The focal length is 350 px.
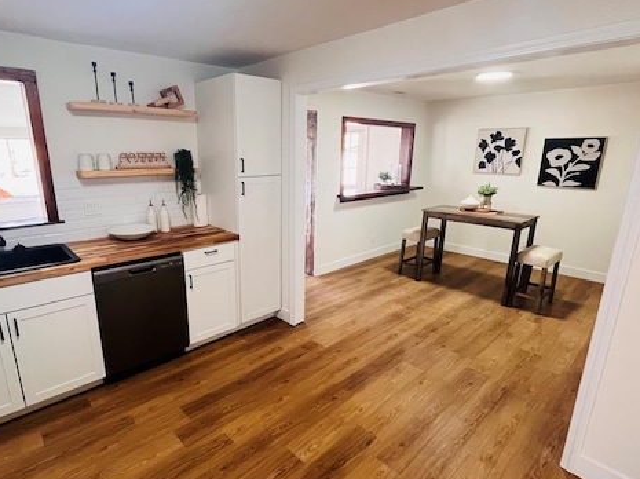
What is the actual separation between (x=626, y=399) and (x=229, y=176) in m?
2.76

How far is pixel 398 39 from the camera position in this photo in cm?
222

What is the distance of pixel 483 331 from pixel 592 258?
2531 mm

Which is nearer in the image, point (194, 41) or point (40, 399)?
point (40, 399)

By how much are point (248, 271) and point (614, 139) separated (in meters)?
4.60

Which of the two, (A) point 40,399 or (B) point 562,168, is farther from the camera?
(B) point 562,168

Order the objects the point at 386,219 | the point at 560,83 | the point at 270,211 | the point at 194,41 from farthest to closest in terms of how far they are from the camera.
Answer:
the point at 386,219 → the point at 560,83 → the point at 270,211 → the point at 194,41

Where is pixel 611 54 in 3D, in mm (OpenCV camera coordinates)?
(2255, -1442, 3006)

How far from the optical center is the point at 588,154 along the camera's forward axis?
4710mm

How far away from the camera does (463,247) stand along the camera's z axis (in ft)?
19.7

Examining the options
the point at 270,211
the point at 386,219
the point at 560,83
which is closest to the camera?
the point at 270,211

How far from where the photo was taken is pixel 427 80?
4.01 m

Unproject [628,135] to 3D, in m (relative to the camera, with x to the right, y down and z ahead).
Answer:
(3.53, -1.19, 4.45)

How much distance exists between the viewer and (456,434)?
2.12 metres

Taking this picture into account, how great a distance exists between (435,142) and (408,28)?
4.17m

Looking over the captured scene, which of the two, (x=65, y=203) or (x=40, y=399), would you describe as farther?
(x=65, y=203)

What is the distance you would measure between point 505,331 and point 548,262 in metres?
0.93

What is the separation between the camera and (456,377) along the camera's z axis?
2.66 m

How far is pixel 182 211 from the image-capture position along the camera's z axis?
3.14m

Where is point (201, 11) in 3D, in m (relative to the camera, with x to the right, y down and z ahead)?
(-0.67, -1.26, 1.91)

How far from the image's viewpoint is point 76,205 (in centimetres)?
252

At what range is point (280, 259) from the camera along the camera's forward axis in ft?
10.8

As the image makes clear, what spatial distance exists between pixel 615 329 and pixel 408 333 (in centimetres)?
169
